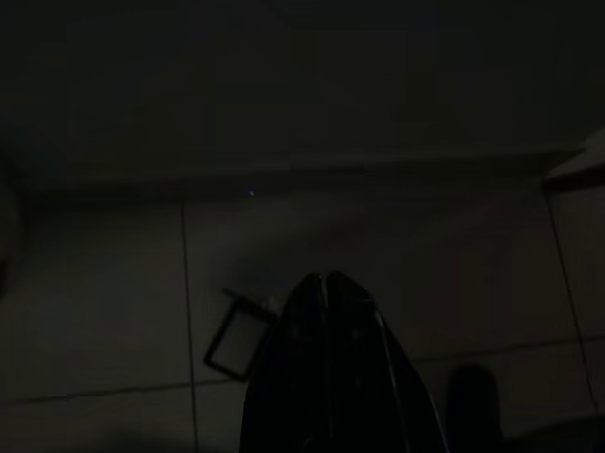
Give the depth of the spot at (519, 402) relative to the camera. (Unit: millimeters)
697 millimeters
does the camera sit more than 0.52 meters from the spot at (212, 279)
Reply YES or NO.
YES
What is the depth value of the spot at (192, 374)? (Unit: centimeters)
63.6 centimeters
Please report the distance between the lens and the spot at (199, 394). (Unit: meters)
0.633 meters
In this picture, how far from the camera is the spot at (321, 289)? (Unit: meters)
0.095 meters
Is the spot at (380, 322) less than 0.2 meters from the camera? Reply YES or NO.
YES
